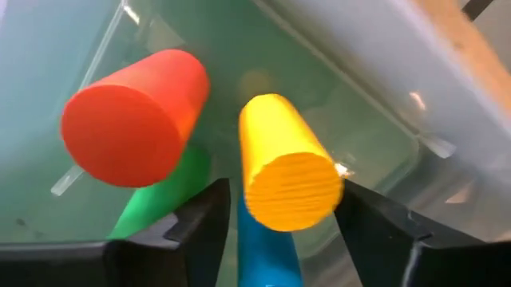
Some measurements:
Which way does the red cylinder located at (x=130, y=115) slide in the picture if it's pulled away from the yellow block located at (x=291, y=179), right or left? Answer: left
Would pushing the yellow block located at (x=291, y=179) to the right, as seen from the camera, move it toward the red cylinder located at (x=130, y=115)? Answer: no
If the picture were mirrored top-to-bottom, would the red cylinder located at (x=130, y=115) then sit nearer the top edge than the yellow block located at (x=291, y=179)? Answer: no
